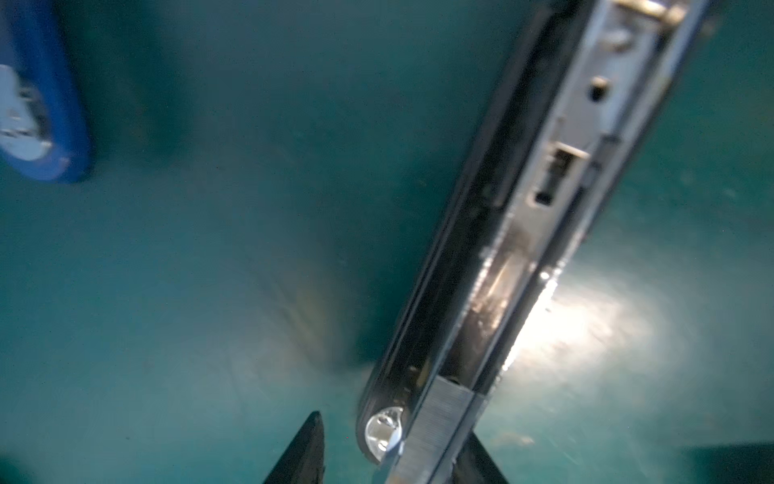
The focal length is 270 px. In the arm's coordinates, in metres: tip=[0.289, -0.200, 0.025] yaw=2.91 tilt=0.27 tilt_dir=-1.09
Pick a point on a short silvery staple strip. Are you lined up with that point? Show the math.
Short silvery staple strip: pixel (439, 415)
Where the gripper would land: (385, 394)
Gap right in the image: about 0.018 m
Gap up in the image: about 0.020 m (as if seen from straight overhead; perspective puts the point's pixel below the landing spot)
Image right, in the arm's axes = (cos(yaw), sin(yaw)) = (cos(2.91), sin(2.91)) = (-0.973, 0.230)
Image up, in the arm's axes = (-sin(yaw), cos(yaw)) = (-0.230, -0.973)
Move = gap right * image right + gap up * image up = 0.018 * (-0.973, 0.230) + 0.020 * (-0.230, -0.973) = (-0.022, -0.015) m
Target = tip + move = (0.289, -0.200) + (-0.022, -0.015) = (0.267, -0.215) m
Length of the move = sqrt((-0.022)^2 + (-0.015)^2) = 0.027 m
Lined up (within 0.02 m)? 0.027 >= 0.02, so no
